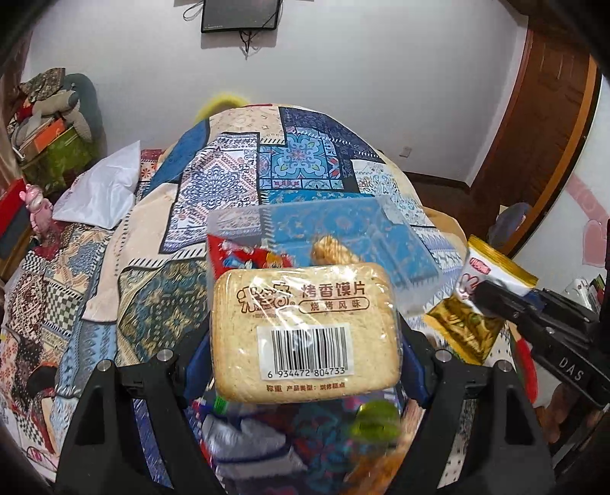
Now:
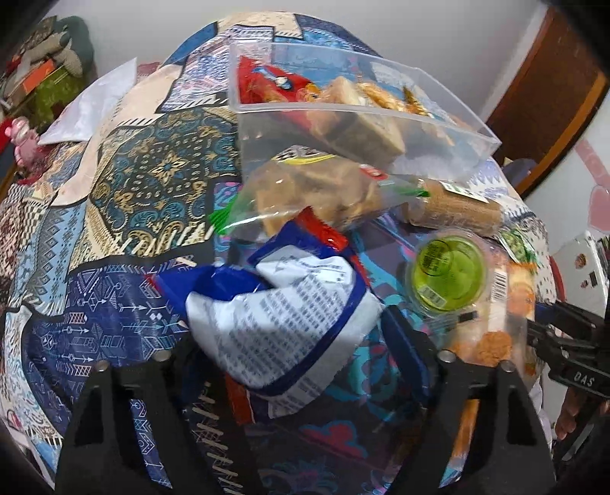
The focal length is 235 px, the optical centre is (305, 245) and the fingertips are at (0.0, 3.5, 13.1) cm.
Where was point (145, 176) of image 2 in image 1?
[161, 327]
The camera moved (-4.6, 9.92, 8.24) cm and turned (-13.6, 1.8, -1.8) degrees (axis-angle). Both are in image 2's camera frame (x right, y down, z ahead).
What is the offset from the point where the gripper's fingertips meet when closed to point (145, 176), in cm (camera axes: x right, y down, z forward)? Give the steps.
In image 1: (161, 327)
Lens distortion: too large to triangulate
Depth ≈ 16.3 cm
Right of the camera ≈ -14.0 cm
Down from the camera ≈ -6.0 cm
From the fingertips = (right, down, depth) − fingertips = (-14.0, -6.0, 16.3) − (0.0, 3.5, 13.1) = (-14.0, -9.5, 3.2) cm
Between the fingers? no
